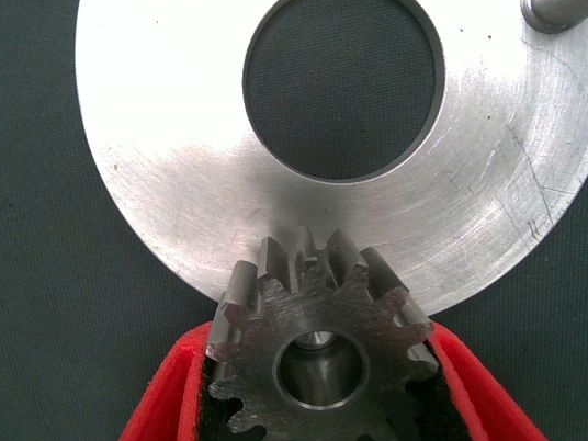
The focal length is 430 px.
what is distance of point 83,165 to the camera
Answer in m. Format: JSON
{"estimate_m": 0.117}

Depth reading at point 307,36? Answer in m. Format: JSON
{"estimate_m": 0.112}

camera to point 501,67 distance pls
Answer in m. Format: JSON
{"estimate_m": 0.109}

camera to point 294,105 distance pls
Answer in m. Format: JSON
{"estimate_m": 0.116}

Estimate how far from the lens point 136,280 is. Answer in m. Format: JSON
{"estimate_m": 0.124}

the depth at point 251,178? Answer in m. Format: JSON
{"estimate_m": 0.114}

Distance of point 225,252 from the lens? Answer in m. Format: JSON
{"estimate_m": 0.118}

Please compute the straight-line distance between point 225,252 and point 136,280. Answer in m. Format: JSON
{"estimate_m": 0.030}

